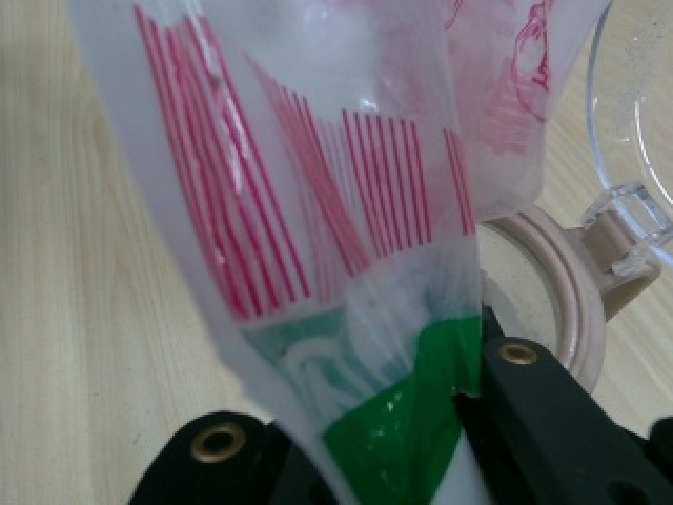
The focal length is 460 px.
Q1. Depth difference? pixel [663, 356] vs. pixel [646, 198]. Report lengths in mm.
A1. ~84 mm

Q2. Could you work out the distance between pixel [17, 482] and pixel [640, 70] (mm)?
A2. ~253 mm

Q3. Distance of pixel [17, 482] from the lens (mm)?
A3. ~190 mm

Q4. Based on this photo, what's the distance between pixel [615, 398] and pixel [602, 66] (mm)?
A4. ~144 mm

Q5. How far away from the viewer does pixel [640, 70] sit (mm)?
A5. ~102 mm

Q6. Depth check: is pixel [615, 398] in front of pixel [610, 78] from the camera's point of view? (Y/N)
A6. N

